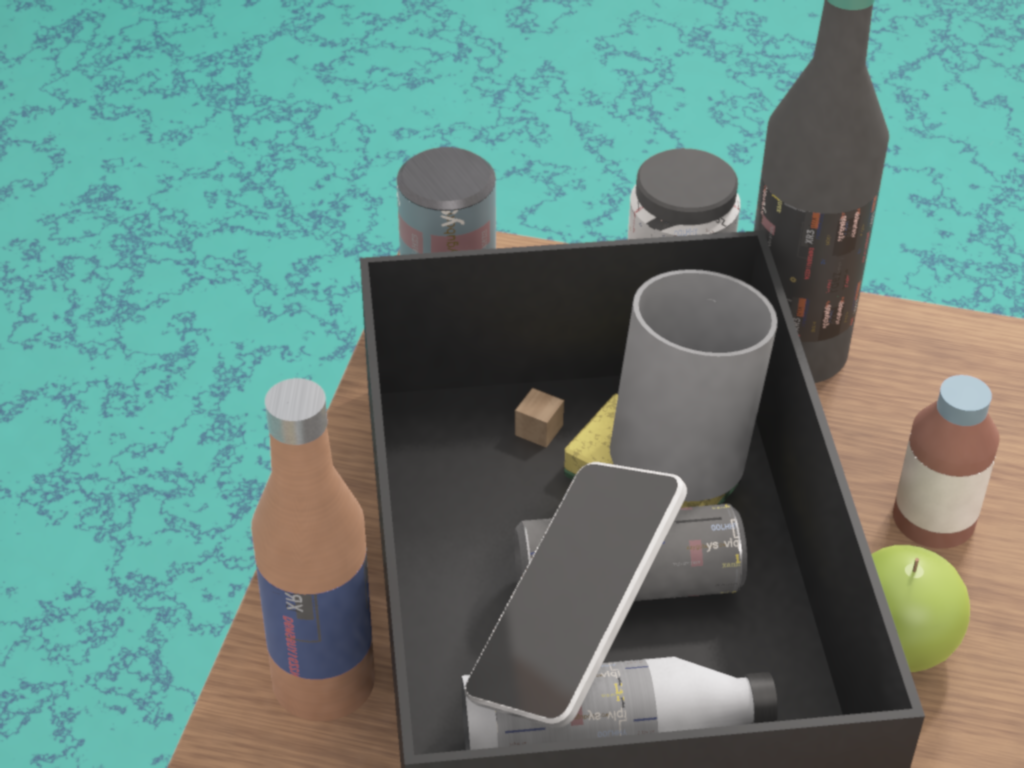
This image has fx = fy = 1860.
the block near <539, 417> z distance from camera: 120.3 cm.
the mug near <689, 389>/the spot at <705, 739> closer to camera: The spot at <705, 739>.
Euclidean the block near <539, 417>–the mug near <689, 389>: 14.8 cm.
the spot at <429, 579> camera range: 113.6 cm.
